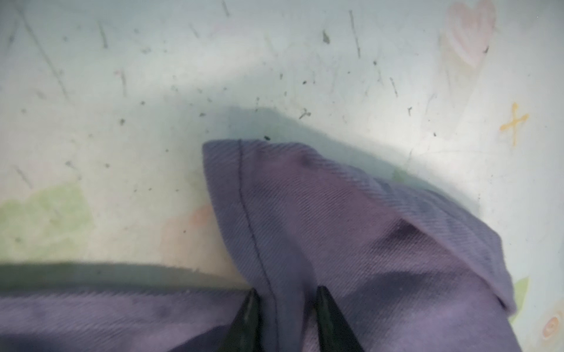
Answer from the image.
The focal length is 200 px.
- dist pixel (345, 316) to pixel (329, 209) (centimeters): 5
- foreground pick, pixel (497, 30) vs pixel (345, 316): pixel (345, 316)
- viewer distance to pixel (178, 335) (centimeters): 8
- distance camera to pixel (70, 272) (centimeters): 8
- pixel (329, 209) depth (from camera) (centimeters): 9
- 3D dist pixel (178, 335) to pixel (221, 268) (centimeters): 3
